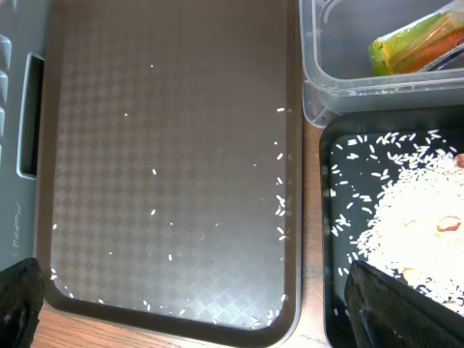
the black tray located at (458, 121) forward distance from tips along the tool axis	0.164 m
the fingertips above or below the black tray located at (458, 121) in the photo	below
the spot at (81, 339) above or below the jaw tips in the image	below
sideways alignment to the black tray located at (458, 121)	right 0.206 m
